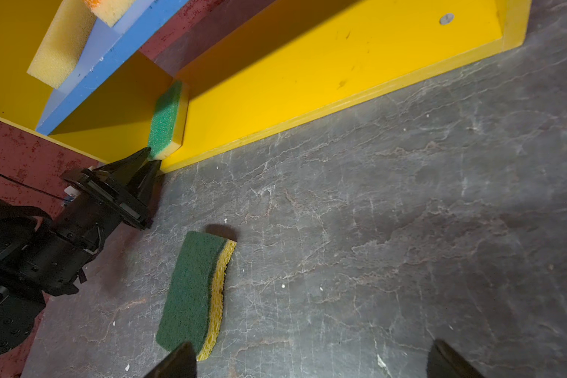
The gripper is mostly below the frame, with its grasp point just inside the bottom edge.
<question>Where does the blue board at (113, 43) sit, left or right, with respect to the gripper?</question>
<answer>It's left for the blue board at (113, 43).</answer>
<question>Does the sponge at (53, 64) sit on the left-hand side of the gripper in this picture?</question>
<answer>Yes</answer>
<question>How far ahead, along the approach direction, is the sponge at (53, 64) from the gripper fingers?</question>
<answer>Around 24.1 cm to go.</answer>
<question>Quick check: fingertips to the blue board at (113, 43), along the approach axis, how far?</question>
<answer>Around 16.6 cm to go.</answer>
